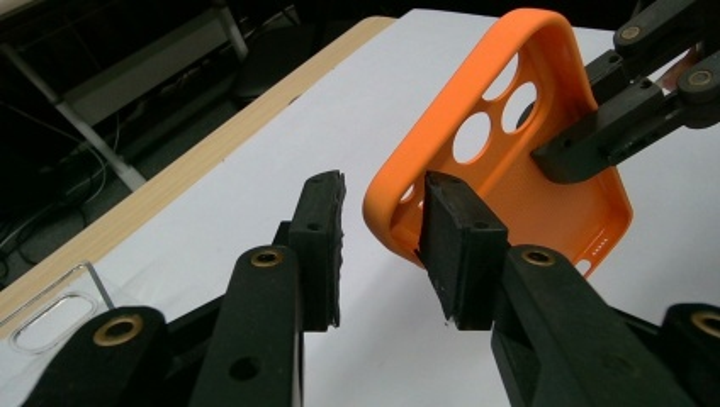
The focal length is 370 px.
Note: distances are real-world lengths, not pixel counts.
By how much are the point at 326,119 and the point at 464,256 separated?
39.1 cm

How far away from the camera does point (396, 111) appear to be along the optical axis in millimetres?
427

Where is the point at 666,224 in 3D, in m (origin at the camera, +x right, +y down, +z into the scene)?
(0.228, 0.016, 0.272)

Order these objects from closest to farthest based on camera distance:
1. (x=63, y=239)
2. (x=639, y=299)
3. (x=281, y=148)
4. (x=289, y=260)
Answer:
(x=289, y=260) < (x=639, y=299) < (x=281, y=148) < (x=63, y=239)

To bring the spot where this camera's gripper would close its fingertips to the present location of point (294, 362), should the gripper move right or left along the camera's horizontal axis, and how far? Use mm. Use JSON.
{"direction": "left", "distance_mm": 19}

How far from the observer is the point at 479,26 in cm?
50.8

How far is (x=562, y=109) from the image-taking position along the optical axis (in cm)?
12.6

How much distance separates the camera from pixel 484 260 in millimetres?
77

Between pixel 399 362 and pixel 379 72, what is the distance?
1.211ft

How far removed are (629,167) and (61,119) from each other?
1903 mm

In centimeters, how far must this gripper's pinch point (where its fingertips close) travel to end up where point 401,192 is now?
1.8

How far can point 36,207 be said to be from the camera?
4.836 feet

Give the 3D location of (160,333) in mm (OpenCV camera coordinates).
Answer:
(-33, 22, 61)

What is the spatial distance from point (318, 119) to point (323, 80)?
0.084 m

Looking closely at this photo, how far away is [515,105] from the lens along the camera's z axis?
38.7 centimetres

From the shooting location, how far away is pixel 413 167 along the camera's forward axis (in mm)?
97

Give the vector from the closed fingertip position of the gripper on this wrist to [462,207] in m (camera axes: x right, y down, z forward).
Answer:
(0.013, -0.001, -0.030)

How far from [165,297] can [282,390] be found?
1.082ft

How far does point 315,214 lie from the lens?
0.086 metres

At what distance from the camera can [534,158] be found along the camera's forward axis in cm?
13.3

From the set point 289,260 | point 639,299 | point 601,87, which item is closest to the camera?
point 289,260

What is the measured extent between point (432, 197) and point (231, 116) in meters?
1.756

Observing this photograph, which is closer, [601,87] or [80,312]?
[601,87]

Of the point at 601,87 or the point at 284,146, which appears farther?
the point at 284,146

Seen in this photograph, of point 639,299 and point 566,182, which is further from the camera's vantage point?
point 639,299

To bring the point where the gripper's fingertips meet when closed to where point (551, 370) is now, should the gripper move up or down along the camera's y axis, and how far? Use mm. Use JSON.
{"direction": "down", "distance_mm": 23}

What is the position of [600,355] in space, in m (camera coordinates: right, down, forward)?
(0.034, 0.021, 0.051)
